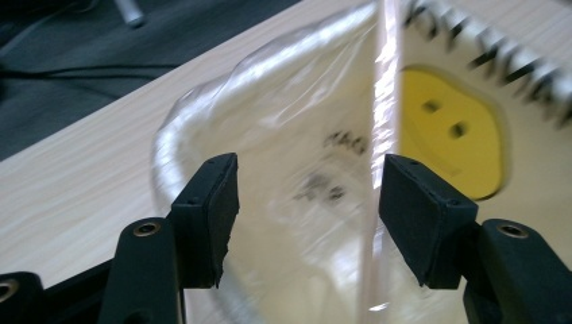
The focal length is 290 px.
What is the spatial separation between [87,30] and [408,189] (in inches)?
71.32

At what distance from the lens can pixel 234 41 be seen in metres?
0.37

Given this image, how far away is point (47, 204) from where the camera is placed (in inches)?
10.80

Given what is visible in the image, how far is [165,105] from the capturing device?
0.32m

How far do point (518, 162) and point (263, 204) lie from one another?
0.566 ft

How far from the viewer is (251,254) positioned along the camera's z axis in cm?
23.4

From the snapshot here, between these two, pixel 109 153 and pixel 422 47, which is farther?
pixel 109 153

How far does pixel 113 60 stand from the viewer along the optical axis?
1320 millimetres

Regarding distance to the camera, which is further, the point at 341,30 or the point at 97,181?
the point at 97,181

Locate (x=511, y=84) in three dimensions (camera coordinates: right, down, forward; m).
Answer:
(0.103, -0.035, 0.132)

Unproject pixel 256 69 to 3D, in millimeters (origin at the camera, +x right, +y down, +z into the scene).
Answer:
(-14, -43, 136)

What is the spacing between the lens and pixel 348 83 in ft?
0.57

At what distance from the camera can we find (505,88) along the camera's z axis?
135mm

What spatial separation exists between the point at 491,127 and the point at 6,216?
0.39 meters

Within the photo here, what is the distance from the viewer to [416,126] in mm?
187

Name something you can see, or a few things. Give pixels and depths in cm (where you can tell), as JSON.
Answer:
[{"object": "yellow label", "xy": [449, 135], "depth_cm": 16.9}, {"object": "clear lid", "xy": [283, 135]}]

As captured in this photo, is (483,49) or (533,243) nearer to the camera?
(533,243)

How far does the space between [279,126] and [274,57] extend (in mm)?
38
